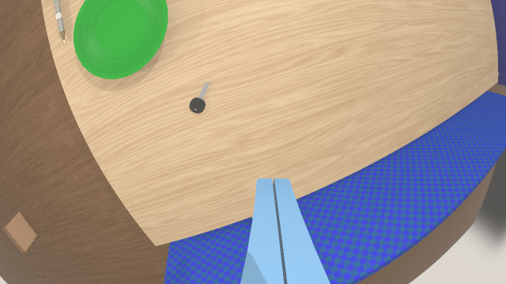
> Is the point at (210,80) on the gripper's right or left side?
Left
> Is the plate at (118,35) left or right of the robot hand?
Left
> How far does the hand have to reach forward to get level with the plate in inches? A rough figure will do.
Approx. 11 inches
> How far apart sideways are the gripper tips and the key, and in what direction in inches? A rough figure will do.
Left by 4 inches
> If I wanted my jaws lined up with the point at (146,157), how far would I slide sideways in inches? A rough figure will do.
Left by 8 inches
